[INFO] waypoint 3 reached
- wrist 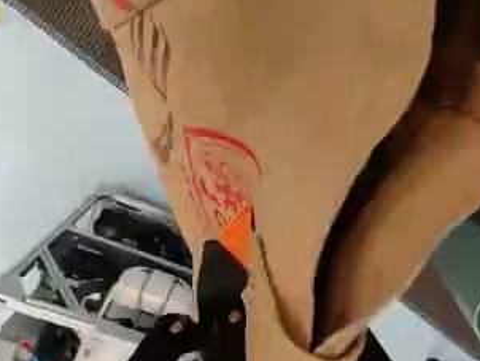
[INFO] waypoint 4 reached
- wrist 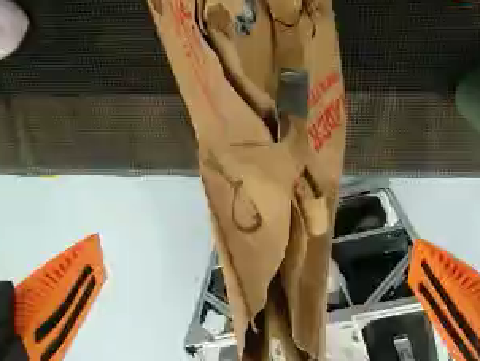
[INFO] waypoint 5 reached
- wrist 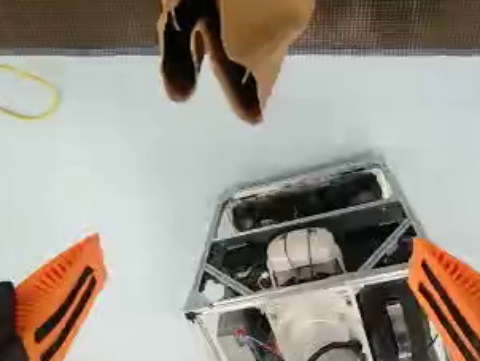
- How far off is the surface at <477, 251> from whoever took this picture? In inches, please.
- 51.9 inches
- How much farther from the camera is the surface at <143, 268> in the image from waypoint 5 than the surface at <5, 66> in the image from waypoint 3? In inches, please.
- 18.6 inches
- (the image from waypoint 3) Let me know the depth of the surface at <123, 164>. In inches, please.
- 45.0 inches
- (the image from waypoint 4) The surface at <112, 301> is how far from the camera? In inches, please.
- 61.1 inches
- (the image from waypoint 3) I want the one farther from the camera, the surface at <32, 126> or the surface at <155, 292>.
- the surface at <32, 126>
